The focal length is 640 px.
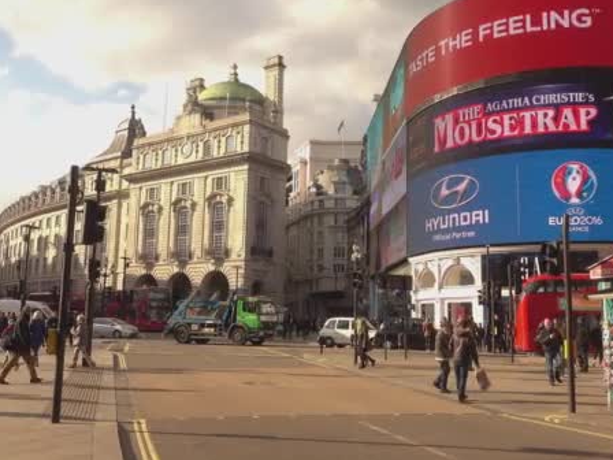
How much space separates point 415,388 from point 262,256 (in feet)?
190

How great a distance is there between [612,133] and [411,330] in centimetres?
1850

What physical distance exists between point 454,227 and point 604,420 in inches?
1351

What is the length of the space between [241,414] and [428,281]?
1544 inches

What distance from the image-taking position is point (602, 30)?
4252 centimetres

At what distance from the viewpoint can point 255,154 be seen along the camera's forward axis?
240ft

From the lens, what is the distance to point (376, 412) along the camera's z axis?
12339mm

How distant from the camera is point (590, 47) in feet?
139

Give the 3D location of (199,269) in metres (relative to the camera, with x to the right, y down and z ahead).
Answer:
(-12.53, 4.56, 75.42)

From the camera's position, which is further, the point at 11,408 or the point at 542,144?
the point at 542,144

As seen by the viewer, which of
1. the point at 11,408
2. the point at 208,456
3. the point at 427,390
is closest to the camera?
the point at 208,456

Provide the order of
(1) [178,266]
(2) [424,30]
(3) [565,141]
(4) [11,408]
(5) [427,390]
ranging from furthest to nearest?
(1) [178,266], (2) [424,30], (3) [565,141], (5) [427,390], (4) [11,408]

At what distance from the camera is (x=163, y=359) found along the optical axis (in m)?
25.4

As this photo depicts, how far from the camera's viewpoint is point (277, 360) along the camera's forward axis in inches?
1031

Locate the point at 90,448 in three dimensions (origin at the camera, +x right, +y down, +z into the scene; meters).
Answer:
(-2.70, 2.74, 8.15)

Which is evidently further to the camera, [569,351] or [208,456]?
[569,351]

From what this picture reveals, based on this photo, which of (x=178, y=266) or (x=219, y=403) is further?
(x=178, y=266)

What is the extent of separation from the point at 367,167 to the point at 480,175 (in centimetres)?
3344

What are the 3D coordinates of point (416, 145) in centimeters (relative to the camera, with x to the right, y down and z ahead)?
(861, -657, 4988)

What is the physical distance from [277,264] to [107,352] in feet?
159

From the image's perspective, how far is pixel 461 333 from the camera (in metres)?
14.3

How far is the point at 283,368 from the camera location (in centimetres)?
2220

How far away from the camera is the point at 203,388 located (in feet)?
52.6
